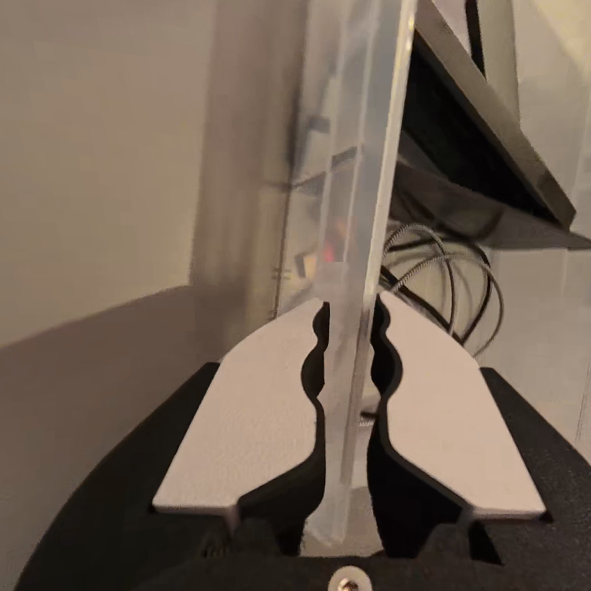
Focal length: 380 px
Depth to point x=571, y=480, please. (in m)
0.058 metres

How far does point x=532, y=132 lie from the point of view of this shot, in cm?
28.9 centimetres

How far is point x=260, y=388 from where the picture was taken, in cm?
8.7 centimetres

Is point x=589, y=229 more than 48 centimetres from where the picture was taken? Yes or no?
no

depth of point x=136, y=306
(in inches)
7.3 inches

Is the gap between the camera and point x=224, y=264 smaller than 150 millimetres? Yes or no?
no

